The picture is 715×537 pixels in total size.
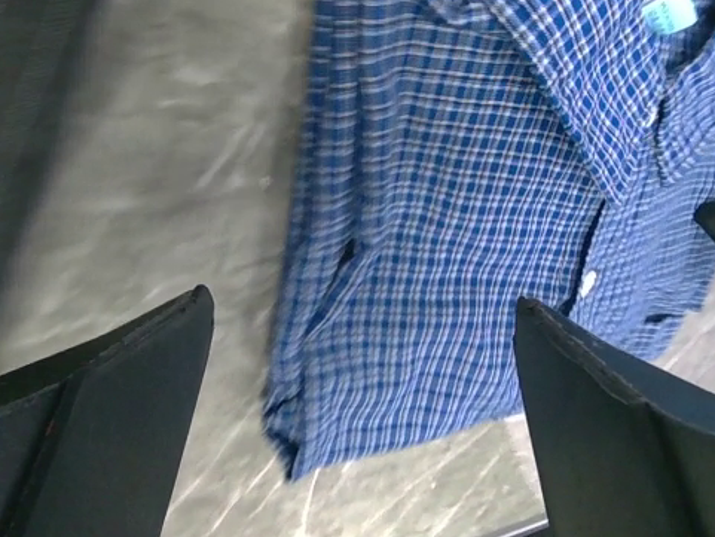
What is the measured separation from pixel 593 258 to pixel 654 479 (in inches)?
7.56

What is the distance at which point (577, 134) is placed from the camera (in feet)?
0.621

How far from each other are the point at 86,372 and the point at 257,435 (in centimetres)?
17.5

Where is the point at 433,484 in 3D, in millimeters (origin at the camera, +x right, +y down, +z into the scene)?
(47, 133, 364)

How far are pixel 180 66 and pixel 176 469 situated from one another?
107 millimetres

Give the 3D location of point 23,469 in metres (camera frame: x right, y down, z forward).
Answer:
(-0.042, 0.025, 0.076)

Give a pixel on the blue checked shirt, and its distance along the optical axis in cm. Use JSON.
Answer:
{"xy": [476, 219], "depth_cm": 22.1}

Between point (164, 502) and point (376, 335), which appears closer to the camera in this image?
point (164, 502)

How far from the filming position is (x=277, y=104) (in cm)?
18.5

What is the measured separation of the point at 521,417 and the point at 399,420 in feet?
0.492

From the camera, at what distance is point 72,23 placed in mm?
146

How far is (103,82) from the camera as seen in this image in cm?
15.7

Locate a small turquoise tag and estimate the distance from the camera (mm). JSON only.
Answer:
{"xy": [668, 14], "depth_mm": 198}

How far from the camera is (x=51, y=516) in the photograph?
0.271 feet

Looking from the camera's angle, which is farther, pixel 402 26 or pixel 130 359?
pixel 402 26

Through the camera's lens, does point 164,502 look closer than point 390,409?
Yes

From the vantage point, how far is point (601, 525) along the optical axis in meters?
0.089

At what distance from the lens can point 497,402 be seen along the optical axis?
0.281 m

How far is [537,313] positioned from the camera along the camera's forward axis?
0.423 feet
